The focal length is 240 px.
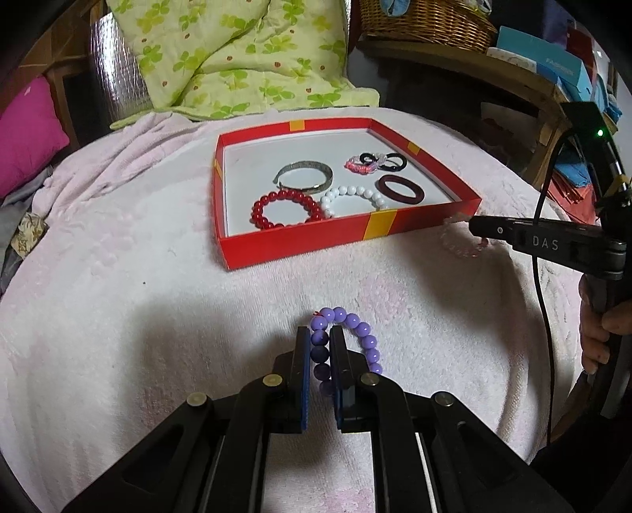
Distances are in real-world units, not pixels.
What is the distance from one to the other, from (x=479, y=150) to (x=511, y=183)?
158mm

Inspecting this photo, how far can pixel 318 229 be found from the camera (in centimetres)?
17.8

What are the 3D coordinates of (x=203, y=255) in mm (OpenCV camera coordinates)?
(-99, -13, 199)

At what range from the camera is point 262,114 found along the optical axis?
50.1 centimetres

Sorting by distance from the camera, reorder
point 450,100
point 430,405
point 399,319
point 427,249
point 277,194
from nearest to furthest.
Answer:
point 430,405, point 399,319, point 427,249, point 277,194, point 450,100

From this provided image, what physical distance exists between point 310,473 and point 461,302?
0.528 feet

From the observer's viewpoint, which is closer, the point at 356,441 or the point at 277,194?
the point at 356,441

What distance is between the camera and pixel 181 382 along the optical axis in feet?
0.422

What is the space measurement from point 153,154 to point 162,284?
1.236ft

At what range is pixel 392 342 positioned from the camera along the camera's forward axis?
0.149 m

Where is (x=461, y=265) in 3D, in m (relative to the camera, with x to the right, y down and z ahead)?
(0.131, -0.005, 0.190)

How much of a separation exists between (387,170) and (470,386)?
0.845ft

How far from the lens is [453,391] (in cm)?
12.5

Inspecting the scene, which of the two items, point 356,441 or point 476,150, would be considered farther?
point 476,150

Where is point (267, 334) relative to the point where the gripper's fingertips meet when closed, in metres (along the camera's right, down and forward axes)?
(-0.031, 0.007, 0.023)

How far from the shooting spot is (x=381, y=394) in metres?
0.069

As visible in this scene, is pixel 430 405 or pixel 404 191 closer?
pixel 430 405

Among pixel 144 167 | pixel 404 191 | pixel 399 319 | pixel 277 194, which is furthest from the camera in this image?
pixel 144 167

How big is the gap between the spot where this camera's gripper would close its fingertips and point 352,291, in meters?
0.055

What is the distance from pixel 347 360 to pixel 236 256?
0.118 m

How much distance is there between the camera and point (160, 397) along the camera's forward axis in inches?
4.69

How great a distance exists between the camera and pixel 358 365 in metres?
0.090

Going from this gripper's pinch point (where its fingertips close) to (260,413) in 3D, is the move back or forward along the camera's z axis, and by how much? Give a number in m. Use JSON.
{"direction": "back", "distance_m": 0.069}

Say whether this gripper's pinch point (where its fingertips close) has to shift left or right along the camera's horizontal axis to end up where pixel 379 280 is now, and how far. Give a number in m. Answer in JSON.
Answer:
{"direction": "right", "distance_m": 0.048}

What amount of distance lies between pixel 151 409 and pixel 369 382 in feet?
0.466

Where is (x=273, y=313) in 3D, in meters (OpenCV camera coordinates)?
(-0.029, 0.029, 0.163)

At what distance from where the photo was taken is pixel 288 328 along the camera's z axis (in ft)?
0.512
